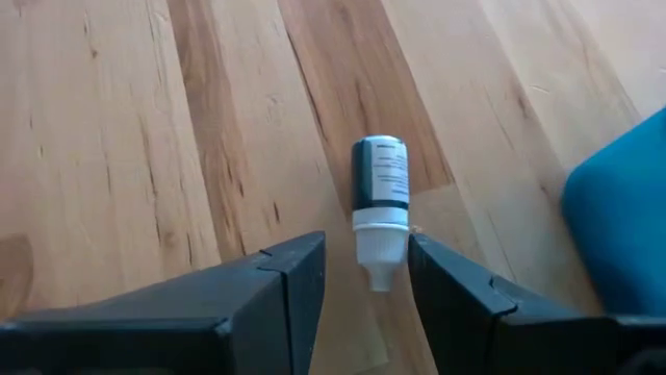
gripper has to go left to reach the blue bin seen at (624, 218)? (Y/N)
N

